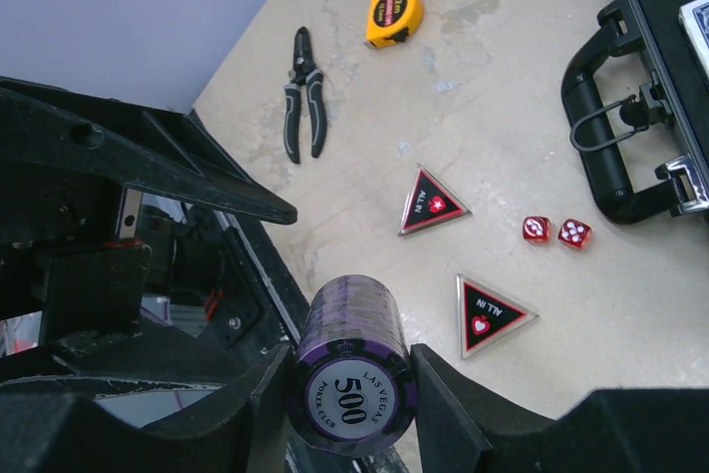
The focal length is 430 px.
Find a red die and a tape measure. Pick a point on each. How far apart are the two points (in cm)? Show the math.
Red die: pixel (576, 231), depth: about 31.1 cm
Tape measure: pixel (394, 23), depth: about 43.4 cm
Gap across the image: about 24.4 cm
Depth gap = 43.4 - 31.1 = 12.3 cm
Straight-line distance = sqrt(gap across the image^2 + depth gap^2) = sqrt(24.4^2 + 12.3^2) = 27.3 cm
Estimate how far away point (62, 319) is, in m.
0.194
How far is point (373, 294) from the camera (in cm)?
16.7
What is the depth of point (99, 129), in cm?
15.1
